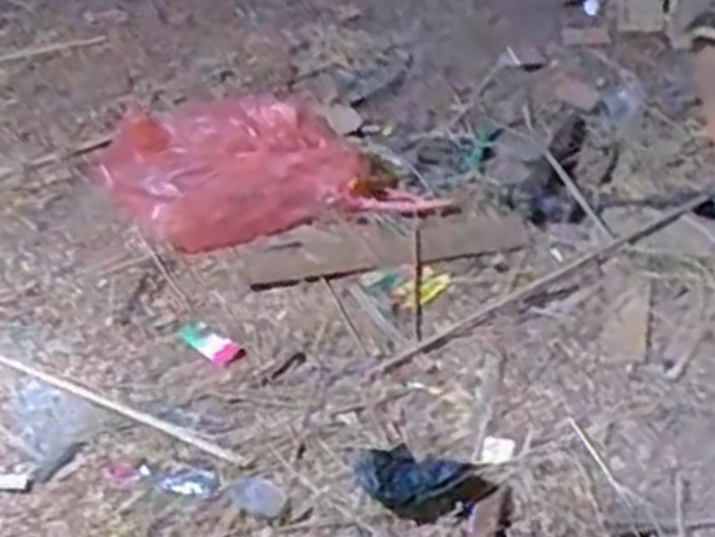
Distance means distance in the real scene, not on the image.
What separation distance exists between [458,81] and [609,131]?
0.267 meters

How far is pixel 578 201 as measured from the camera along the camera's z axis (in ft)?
4.218

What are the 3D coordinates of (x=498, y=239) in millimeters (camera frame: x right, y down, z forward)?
(176, -36, 1248)

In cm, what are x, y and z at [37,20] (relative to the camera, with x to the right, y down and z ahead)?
(-50.7, -39.3, 160.5)

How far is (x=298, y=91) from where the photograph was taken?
1.495m

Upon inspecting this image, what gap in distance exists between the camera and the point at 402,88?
1.549 metres

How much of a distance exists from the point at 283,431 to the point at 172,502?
137mm

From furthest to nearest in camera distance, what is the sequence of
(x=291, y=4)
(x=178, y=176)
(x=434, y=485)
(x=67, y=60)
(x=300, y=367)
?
1. (x=291, y=4)
2. (x=67, y=60)
3. (x=178, y=176)
4. (x=300, y=367)
5. (x=434, y=485)

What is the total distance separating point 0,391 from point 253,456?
0.310 m

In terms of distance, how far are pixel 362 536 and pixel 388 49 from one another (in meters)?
0.857

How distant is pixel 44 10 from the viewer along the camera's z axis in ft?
5.276

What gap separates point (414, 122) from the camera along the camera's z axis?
150.9 centimetres

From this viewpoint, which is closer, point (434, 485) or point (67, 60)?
point (434, 485)

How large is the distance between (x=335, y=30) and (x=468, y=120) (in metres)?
0.264

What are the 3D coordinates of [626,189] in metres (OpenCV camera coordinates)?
(0.352, -0.103, 1.310)

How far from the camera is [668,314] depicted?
114.7 cm

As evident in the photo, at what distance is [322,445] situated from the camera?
106.4cm

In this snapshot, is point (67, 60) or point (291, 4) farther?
point (291, 4)

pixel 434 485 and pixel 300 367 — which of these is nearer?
pixel 434 485

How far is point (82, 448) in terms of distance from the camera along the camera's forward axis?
107.4 centimetres

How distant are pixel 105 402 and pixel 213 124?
15.93 inches

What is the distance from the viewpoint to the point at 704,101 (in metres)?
1.428

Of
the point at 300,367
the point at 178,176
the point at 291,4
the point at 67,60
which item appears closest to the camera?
the point at 300,367
